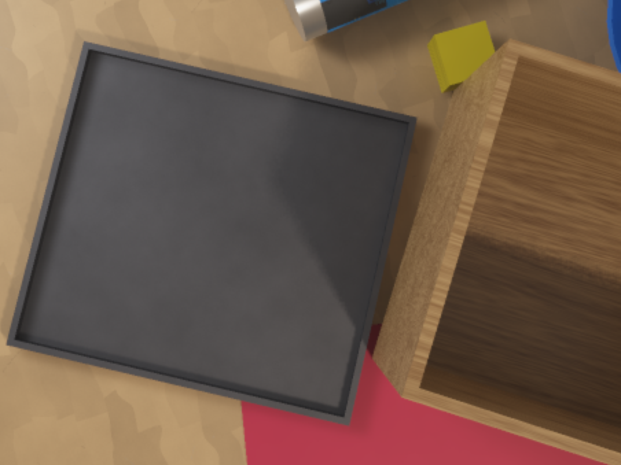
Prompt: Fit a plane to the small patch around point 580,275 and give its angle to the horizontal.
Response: roughly 0°

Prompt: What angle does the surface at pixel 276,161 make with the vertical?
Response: roughly 90°

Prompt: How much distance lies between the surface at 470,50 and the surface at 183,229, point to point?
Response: roughly 218 millimeters

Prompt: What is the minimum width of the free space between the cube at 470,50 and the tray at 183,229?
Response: roughly 26 millimeters

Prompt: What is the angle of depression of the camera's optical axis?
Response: roughly 88°

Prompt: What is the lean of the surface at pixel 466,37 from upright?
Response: roughly 90°

